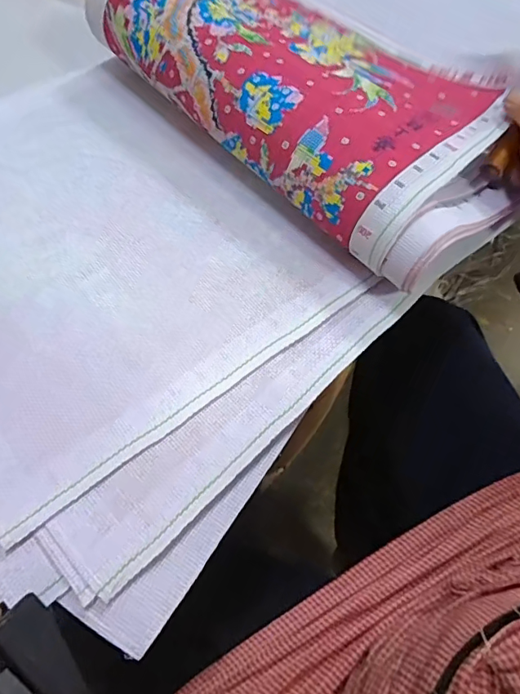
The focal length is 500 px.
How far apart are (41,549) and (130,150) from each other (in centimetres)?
35.7

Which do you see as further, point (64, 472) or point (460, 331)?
point (460, 331)

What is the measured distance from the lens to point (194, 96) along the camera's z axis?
43.6 cm

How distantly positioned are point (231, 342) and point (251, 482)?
103 mm

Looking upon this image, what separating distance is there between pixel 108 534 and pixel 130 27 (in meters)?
0.443

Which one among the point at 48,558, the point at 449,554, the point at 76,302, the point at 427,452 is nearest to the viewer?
the point at 48,558

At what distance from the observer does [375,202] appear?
36.7 centimetres

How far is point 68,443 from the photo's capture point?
0.346 metres

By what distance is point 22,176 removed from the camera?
46.4 cm

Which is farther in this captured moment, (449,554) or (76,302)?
(449,554)

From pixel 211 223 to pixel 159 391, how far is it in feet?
0.542

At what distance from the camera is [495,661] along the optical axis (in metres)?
0.293

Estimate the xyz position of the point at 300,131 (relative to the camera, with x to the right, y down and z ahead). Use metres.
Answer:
(0.034, -0.178, 0.394)

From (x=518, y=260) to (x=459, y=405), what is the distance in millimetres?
790

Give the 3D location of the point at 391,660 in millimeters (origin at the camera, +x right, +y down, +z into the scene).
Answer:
(92, 218, 366)

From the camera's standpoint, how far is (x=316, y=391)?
372 mm

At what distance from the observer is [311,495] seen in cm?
102.3

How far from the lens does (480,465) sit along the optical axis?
0.523 metres

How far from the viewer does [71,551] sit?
321 millimetres

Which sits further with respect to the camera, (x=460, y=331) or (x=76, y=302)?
(x=460, y=331)

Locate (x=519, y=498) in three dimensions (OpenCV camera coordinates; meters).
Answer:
(0.233, 0.134, 0.452)

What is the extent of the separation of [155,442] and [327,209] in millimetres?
219

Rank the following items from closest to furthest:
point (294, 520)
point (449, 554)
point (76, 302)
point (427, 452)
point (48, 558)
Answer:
1. point (48, 558)
2. point (76, 302)
3. point (449, 554)
4. point (427, 452)
5. point (294, 520)
